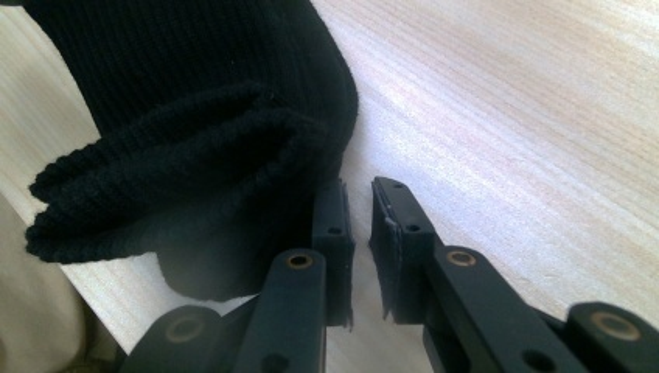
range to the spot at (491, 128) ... 11.1 centimetres
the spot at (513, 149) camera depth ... 10.9 centimetres
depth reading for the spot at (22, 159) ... 14.9 centimetres
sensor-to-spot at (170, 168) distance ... 8.5 centimetres
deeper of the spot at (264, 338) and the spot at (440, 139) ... the spot at (440, 139)
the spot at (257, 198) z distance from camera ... 9.0 centimetres
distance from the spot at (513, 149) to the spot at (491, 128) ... 1.0 centimetres
